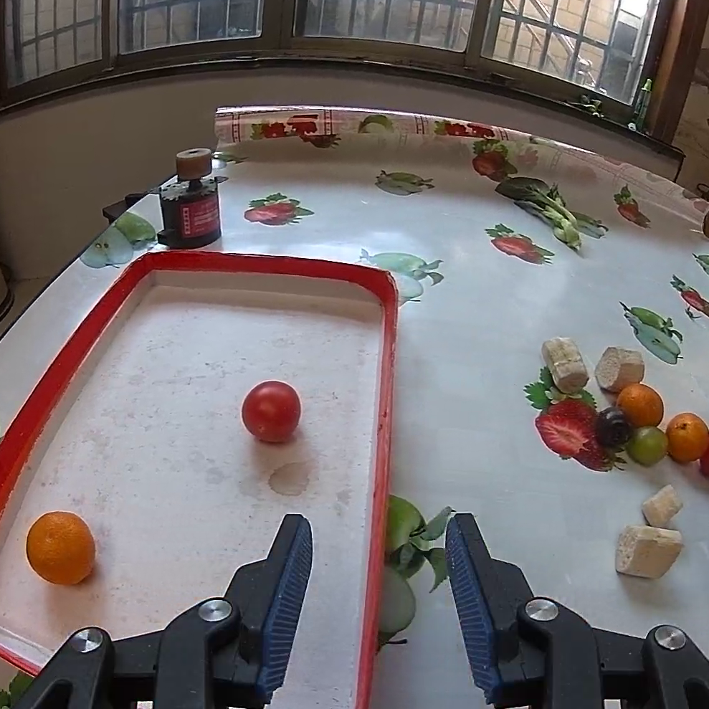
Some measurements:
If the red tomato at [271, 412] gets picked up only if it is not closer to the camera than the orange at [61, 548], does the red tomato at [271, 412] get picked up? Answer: Yes
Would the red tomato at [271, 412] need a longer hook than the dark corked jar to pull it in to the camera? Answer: No
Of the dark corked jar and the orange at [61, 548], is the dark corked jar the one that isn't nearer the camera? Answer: Yes
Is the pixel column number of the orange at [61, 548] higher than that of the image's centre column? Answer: No
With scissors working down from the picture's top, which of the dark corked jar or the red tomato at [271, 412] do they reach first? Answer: The dark corked jar
